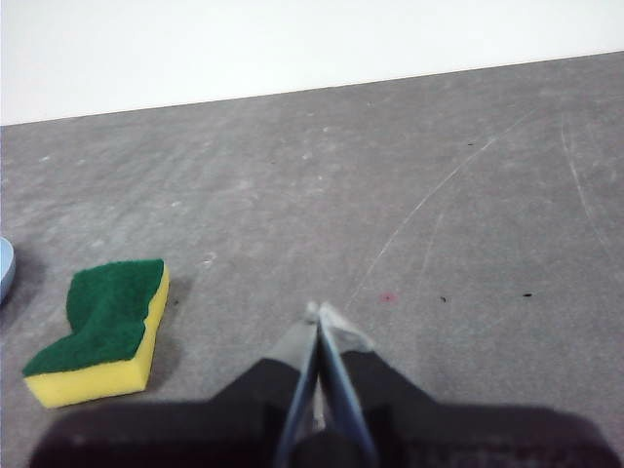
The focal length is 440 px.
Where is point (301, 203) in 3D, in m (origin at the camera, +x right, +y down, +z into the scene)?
(-0.018, -0.029, 0.436)

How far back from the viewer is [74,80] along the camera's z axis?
80.0 centimetres

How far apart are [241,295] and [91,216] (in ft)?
0.808

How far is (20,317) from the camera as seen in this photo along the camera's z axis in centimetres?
35.0

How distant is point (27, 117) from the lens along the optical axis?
0.852m

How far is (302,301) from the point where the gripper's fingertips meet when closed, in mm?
185

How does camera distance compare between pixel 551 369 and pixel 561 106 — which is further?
pixel 561 106

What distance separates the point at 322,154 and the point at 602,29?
493 mm

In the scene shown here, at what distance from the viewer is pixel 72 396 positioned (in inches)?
10.28

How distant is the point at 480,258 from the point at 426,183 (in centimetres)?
12.5

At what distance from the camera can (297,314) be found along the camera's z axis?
1.008ft

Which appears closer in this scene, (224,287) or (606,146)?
(224,287)

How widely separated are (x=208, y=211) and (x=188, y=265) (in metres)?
0.091

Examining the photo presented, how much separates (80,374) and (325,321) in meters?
0.203

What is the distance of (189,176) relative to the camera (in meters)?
0.530

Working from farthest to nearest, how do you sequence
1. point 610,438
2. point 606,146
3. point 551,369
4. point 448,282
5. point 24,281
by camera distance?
point 606,146, point 24,281, point 448,282, point 551,369, point 610,438

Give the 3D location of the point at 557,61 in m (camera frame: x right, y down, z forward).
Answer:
(0.367, -0.265, 0.683)

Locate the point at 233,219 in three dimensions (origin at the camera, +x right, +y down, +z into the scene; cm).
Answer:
(-8.4, -1.3, 42.8)

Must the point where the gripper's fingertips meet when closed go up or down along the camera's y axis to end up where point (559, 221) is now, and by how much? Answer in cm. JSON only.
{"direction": "up", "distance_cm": 3.5}

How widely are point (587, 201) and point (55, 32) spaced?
84.1 centimetres

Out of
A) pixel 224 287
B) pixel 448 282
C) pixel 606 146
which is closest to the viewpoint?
pixel 448 282

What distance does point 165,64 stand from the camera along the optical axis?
2.515 feet

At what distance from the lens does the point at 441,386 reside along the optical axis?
243mm

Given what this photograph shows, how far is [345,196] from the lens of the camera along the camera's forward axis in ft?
1.425

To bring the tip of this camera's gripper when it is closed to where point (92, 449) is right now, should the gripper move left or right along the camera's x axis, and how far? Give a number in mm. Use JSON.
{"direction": "left", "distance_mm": 27}

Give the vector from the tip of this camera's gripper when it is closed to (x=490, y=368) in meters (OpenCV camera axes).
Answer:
(0.096, 0.050, 0.115)

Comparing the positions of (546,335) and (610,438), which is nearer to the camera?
(610,438)
